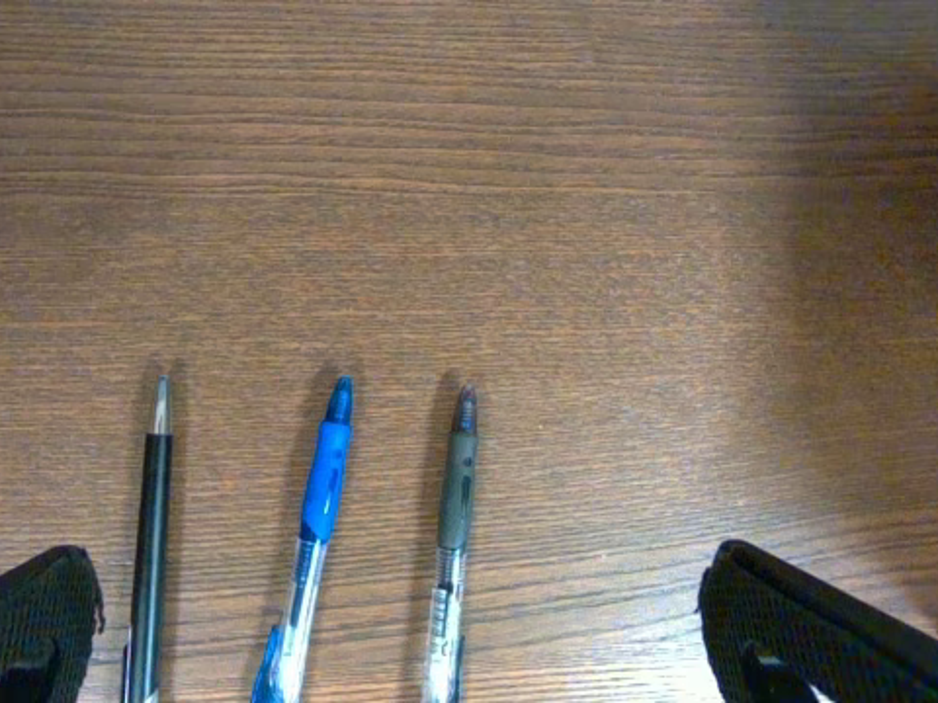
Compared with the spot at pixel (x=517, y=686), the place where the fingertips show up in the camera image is higher.
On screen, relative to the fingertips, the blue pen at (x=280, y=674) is lower.
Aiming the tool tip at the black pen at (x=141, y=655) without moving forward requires 8.9cm left and 11.3cm down.
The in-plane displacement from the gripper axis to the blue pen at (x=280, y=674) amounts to 4.2cm left and 12.2cm down.
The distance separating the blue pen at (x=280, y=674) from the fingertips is 14.9cm.
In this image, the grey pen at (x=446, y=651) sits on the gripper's right.
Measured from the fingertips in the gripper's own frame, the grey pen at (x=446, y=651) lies 1.5cm right, 11.9cm down and 8.2cm forward.
